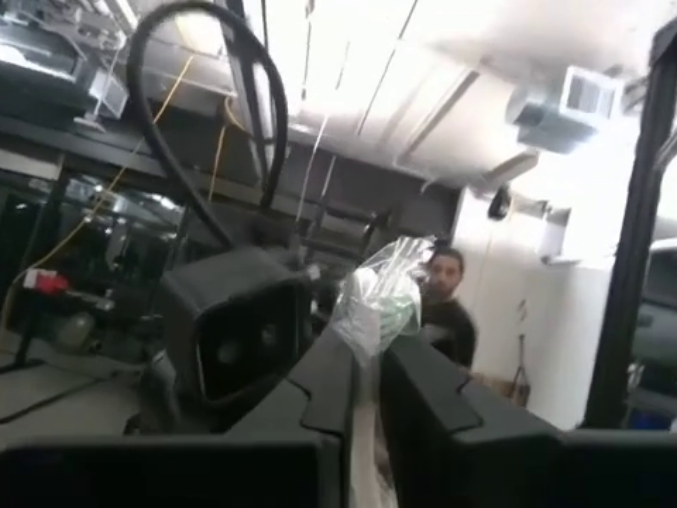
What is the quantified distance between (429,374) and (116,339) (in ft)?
17.69

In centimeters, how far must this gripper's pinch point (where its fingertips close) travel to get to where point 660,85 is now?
83.8

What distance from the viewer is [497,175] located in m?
4.72

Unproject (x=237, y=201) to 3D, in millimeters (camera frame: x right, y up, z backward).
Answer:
(-1108, 579, -4988)

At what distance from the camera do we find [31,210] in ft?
15.30

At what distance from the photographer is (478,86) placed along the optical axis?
3.40m

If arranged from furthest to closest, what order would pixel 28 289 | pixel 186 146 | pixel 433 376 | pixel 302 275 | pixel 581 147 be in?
1. pixel 186 146
2. pixel 28 289
3. pixel 581 147
4. pixel 302 275
5. pixel 433 376

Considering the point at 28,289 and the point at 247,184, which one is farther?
the point at 247,184

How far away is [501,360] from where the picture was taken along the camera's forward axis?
191.65 inches

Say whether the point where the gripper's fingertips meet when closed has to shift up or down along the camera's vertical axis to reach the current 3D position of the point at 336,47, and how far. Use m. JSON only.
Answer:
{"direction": "up", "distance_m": 1.507}

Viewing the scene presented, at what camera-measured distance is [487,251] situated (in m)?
5.02

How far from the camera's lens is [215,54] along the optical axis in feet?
12.64

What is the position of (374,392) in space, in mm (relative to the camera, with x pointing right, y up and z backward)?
(7, -29, -94)

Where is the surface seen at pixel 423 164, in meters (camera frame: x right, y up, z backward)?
(0.903, 0.951, -4.896)

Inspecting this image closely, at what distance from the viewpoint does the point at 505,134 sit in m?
3.99

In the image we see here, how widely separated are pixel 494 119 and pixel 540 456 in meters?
4.10

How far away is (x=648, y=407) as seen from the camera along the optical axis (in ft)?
14.52

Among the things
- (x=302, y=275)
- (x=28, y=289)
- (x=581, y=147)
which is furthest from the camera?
(x=28, y=289)

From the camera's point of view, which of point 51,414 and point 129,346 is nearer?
point 51,414

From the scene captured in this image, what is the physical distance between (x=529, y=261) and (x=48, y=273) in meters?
4.78

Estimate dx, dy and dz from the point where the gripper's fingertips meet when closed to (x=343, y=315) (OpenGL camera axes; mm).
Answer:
(-6, 7, 10)

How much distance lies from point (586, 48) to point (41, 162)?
16.634 ft

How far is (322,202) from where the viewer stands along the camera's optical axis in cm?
515.6

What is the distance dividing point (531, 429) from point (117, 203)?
210.87 inches

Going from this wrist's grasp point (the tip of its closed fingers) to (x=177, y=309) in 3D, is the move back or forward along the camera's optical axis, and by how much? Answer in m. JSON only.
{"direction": "forward", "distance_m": 0.056}

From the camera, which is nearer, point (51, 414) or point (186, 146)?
point (51, 414)

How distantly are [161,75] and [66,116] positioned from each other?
4.385 feet
